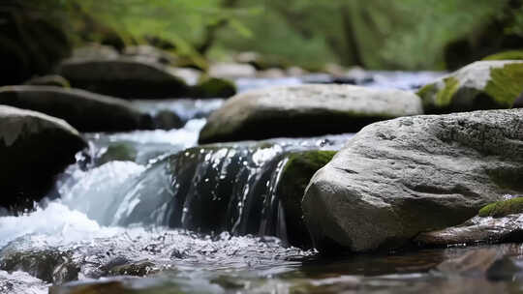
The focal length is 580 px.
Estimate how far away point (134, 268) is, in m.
3.218
